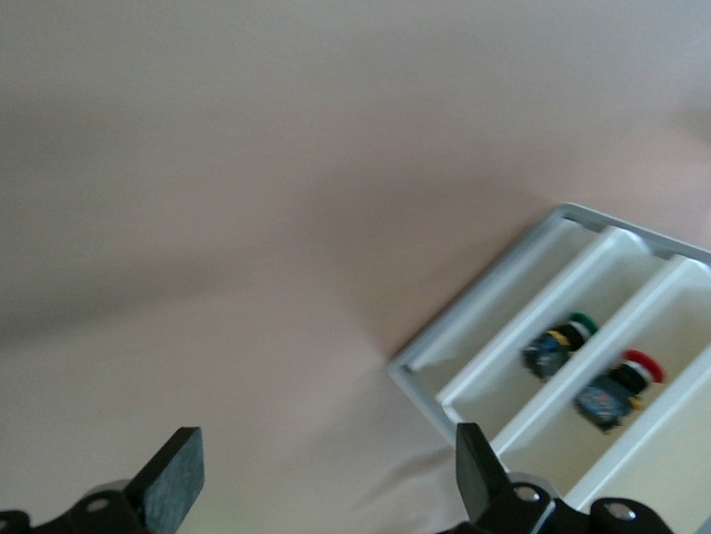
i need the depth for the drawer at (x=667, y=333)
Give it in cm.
Approximately 39.5 cm.
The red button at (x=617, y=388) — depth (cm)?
Approximately 39.0 cm.
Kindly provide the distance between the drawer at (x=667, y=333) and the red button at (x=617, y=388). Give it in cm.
Approximately 7.0 cm.
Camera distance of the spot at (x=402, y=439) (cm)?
Approximately 58.0 cm.
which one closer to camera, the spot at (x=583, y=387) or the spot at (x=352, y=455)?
The spot at (x=583, y=387).
